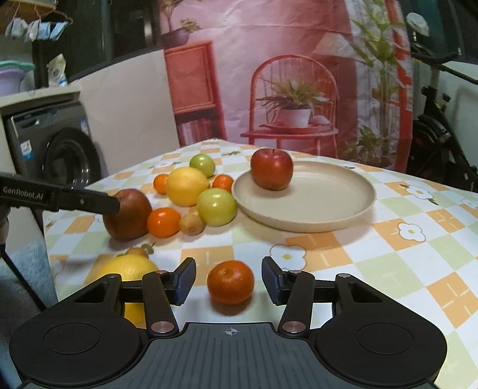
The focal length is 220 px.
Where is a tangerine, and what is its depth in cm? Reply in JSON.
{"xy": [231, 281], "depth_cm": 15.6}
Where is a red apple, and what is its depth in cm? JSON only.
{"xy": [271, 169], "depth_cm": 29.9}
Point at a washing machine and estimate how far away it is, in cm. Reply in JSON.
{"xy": [60, 144], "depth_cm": 87.3}
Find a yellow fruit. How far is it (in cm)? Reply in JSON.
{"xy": [128, 269], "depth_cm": 14.3}
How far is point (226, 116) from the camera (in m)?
0.90
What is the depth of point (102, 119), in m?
1.15
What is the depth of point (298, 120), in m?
0.90
